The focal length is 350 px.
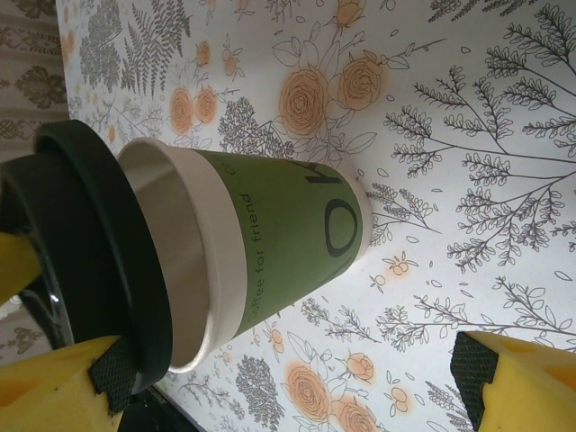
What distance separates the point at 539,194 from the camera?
0.14m

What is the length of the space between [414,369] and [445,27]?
0.17 m

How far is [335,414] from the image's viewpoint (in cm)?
22.8

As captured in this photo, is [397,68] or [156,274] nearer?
[156,274]

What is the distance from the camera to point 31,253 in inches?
4.80

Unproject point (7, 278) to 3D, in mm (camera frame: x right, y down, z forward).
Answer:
(-94, 21, 115)

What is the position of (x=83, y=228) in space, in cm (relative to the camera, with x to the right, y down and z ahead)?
(-5.1, 0.3, 8.6)

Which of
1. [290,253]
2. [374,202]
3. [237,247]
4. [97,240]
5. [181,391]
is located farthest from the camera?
[181,391]

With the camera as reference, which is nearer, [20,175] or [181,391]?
[20,175]

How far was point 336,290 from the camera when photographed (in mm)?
214

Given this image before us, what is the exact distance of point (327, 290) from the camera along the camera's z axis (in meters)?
0.22

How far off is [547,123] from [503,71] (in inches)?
1.05

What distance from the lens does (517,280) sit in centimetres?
14.4

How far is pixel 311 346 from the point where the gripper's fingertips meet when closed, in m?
0.15

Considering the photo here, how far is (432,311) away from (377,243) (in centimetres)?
4.3

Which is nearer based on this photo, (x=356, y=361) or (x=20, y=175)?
(x=20, y=175)

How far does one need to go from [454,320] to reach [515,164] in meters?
0.08

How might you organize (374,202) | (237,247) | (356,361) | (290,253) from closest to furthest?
(237,247) → (290,253) → (374,202) → (356,361)

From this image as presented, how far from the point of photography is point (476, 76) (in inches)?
5.71

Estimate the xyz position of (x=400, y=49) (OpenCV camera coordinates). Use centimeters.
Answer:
(5.3, -7.9, 16.6)

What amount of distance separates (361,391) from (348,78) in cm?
18.2

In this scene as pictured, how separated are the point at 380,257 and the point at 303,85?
11.1 centimetres

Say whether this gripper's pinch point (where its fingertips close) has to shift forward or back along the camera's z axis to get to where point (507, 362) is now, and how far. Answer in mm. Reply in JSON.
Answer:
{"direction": "back", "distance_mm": 21}

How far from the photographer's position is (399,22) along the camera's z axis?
0.17 metres

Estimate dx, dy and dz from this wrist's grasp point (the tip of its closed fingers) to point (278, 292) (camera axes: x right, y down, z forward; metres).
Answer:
(-0.006, -0.006, 0.040)

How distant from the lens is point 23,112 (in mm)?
569

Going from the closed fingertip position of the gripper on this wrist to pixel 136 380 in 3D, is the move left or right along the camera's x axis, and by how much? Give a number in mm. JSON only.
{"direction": "left", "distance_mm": 44}
